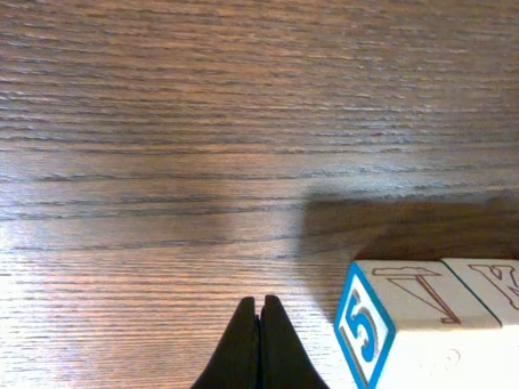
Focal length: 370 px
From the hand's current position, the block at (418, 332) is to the right.
